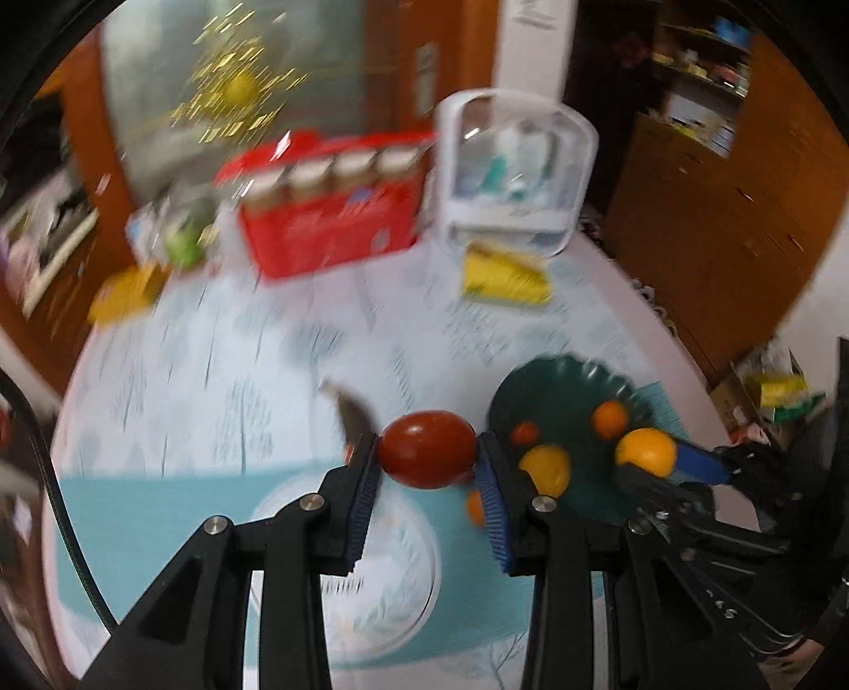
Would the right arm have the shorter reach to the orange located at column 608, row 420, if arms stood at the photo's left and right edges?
yes
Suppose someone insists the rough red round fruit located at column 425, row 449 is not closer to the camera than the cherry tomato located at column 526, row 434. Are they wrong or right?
wrong
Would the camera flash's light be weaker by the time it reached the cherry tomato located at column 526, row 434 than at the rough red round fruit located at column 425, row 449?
yes
